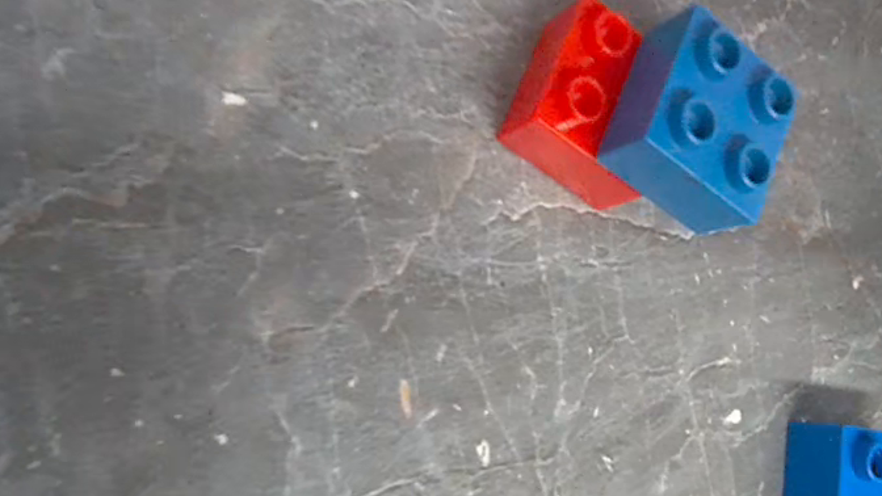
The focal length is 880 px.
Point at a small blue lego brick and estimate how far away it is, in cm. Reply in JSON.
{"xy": [700, 126], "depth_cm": 17.7}
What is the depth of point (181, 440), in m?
0.165
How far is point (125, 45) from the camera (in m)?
0.166
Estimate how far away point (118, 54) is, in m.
0.165
